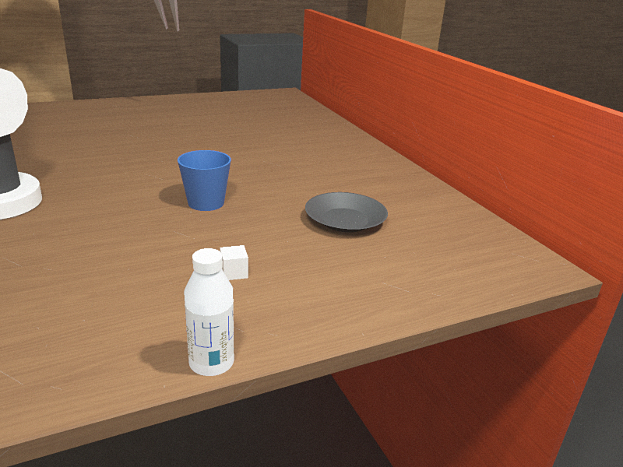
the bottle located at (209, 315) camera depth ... 57 cm
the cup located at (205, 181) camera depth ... 93 cm
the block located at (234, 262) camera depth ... 77 cm
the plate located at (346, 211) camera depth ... 99 cm
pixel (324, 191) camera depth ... 107 cm
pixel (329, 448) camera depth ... 165 cm
